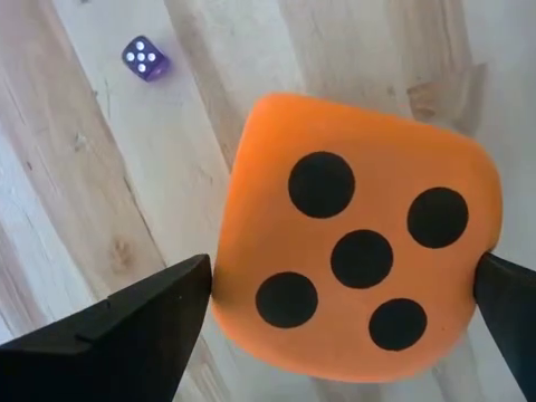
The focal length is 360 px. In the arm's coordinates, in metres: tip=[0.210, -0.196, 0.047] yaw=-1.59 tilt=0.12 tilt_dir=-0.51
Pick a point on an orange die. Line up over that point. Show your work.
Orange die: at (360, 230)
Where the gripper would land: (343, 267)
Gap right in the image ~ 0.002 m
Gap up in the image ~ 0.017 m
Image right, in the arm's axes = (cos(yaw), sin(yaw)) = (cos(-1.59), sin(-1.59)) = (-0.019, -1.000)
Image up, in the arm's axes = (-sin(yaw), cos(yaw)) = (1.000, -0.019)
Move = gap right * image right + gap up * image up = 0.002 * (-0.019, -1.000) + 0.017 * (1.000, -0.019) = (0.017, -0.002) m
Target = tip + move = (0.210, -0.196) + (0.017, -0.002) = (0.227, -0.198) m
Length of the move = sqrt(0.017**2 + (-0.002)**2) = 0.017 m
Already lined up (within 0.02 m)? 0.017 < 0.02, so yes
